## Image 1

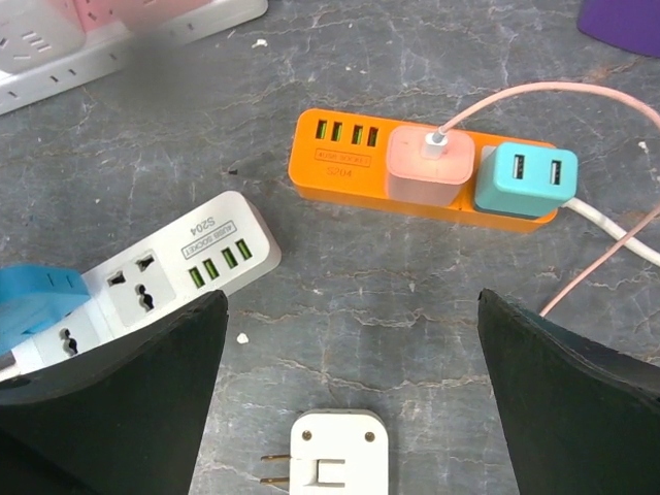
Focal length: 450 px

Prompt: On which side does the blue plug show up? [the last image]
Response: Left.

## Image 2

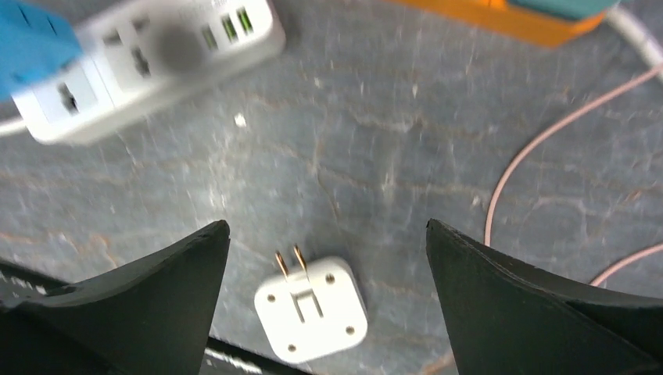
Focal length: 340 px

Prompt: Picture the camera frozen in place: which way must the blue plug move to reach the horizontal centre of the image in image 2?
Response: Right.

